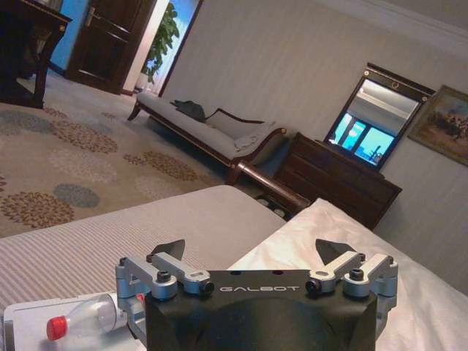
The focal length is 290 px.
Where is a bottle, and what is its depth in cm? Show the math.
Pixel: (96, 316)
Endpoints: (78, 305), (91, 336)
Span in pixels = √((91 − 78)² + (336 − 305)²) = 34 px
True span ≈ 5.6 cm
Depth = focal length × true span / span in pixels = 290 × 5.6 / 34 = 47.8 cm
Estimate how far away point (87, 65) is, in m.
3.828
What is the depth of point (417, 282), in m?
1.075
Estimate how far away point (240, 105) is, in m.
3.673
